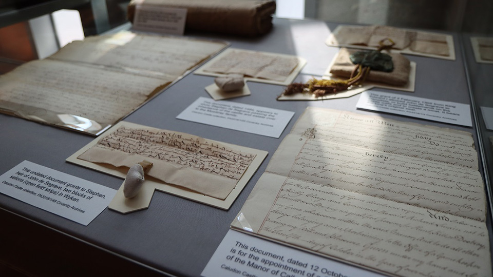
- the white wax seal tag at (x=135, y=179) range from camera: 57cm
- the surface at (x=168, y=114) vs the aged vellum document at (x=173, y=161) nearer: the aged vellum document at (x=173, y=161)
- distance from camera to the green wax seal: 82cm
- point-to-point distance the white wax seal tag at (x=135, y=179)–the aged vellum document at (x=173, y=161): 7cm
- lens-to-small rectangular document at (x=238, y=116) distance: 72cm
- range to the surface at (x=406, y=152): 63cm
